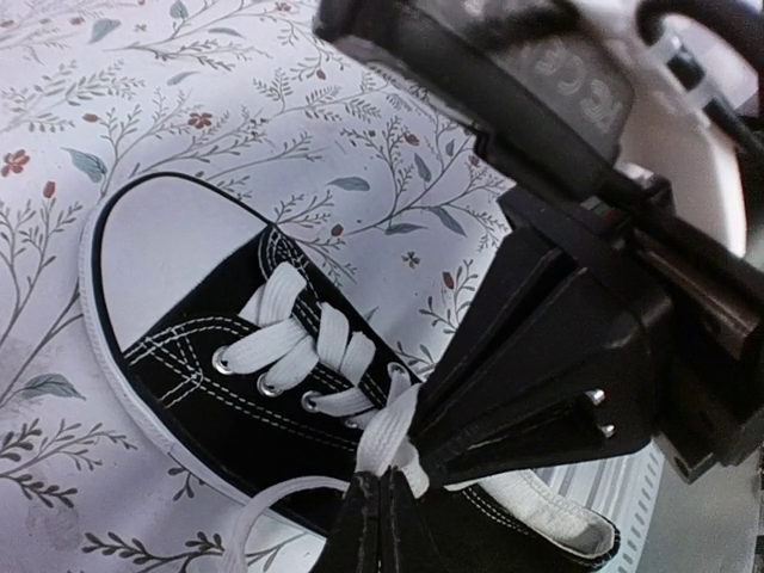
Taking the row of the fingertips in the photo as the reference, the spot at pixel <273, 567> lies below it.
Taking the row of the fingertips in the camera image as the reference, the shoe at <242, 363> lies above it.
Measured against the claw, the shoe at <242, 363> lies left.
